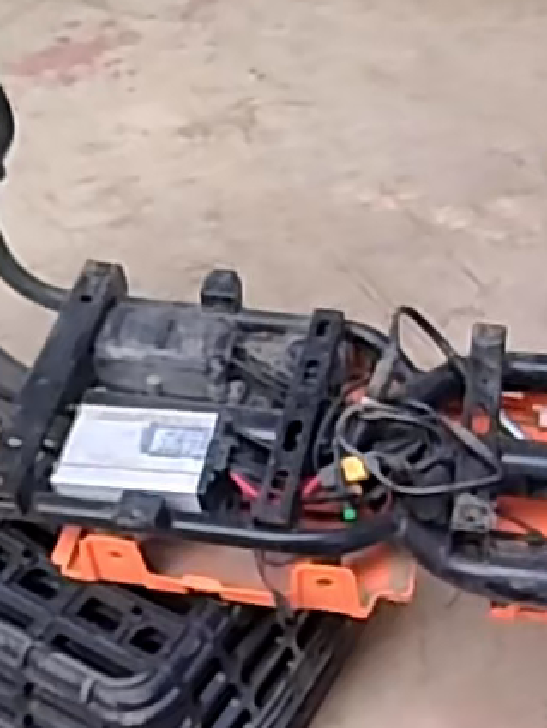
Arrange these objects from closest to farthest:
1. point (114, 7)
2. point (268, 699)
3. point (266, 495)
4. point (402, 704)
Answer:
point (266, 495)
point (268, 699)
point (402, 704)
point (114, 7)

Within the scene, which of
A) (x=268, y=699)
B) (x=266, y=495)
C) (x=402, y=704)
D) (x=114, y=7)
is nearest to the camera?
(x=266, y=495)

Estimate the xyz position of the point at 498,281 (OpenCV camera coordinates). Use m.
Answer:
(0.268, -0.096, 1.242)

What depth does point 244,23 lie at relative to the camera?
165.7cm

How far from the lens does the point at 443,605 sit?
3.014ft

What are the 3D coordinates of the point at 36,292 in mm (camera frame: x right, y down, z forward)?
(-179, -53, 828)

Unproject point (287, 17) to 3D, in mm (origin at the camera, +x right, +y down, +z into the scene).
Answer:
(25, -530, 1664)

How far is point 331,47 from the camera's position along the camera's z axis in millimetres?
1604

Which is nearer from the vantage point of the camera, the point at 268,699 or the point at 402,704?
the point at 268,699

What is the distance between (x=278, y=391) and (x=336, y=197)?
65.5 cm

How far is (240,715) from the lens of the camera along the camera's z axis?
73.7cm

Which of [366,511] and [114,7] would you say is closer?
[366,511]

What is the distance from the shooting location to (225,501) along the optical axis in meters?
0.70

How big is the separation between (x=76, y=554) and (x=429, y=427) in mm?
255

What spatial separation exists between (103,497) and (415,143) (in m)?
0.89

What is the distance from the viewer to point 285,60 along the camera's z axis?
1.58 m

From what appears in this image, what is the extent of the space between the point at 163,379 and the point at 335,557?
194 millimetres

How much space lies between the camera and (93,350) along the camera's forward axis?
0.78 m

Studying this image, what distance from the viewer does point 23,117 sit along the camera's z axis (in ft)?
4.97

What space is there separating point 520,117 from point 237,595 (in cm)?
96.3

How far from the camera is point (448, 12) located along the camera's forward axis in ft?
5.51

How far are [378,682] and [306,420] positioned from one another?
0.31 meters
